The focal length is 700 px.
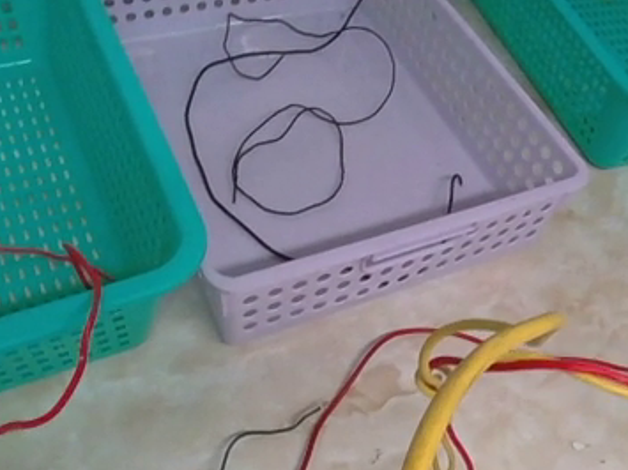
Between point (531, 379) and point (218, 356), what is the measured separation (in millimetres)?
199

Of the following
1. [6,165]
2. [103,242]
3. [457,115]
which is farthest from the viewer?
[457,115]

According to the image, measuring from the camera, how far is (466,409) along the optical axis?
41.6cm

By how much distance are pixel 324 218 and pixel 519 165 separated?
0.146m

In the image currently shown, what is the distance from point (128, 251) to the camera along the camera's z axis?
0.454m

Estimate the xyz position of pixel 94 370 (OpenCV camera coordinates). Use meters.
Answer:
(-0.128, 0.080, 0.419)

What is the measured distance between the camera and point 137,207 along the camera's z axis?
16.53 inches

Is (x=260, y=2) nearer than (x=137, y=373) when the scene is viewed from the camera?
No

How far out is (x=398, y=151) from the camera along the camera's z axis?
0.552 m

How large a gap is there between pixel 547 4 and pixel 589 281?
21.9 centimetres

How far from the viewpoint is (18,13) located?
55.4cm

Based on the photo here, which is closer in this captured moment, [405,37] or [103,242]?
[103,242]

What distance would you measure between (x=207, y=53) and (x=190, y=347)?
0.281 meters

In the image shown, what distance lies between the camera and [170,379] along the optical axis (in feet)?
1.372

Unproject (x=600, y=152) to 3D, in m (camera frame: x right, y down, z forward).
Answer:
(0.230, -0.066, 0.545)

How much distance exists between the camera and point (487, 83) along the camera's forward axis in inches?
20.11

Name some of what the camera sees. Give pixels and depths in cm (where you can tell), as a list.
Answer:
- lilac basket (363,265): 41.3 cm
- yellow cable (451,389)
- red cable (94,313)

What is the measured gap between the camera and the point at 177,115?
0.557 metres
